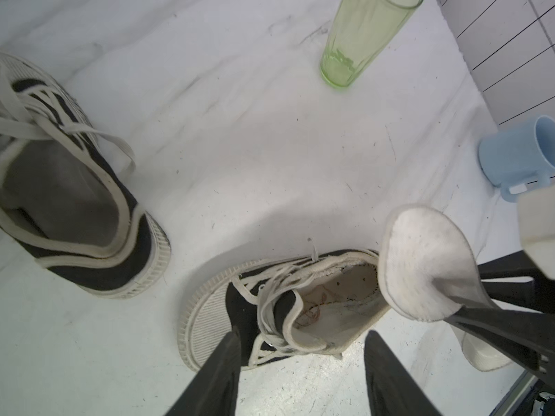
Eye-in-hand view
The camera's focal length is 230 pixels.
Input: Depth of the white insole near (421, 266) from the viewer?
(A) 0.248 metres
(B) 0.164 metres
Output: B
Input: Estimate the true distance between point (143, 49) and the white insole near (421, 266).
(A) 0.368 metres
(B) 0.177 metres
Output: A
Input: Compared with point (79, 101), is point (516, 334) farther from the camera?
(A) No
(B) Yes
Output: A
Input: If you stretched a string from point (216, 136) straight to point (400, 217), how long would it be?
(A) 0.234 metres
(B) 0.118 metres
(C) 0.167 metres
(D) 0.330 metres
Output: A
